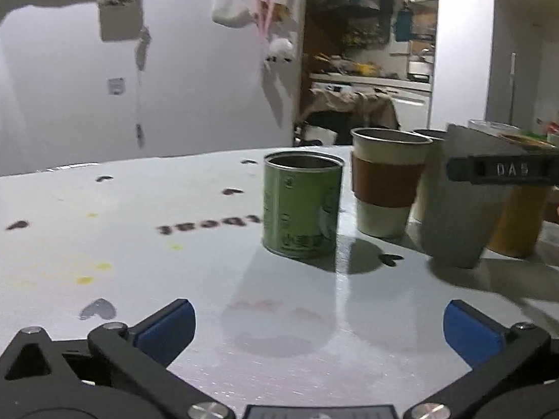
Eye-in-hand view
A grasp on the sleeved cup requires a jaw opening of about sixty-six millimetres.
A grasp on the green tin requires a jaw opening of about sixty-six millimetres.
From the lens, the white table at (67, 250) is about two hundred ninety-five millimetres away.
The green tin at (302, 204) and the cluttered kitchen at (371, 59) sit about three thousand two hundred sixty millimetres from each other.
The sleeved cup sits three hundred forty-nine millimetres from the camera.
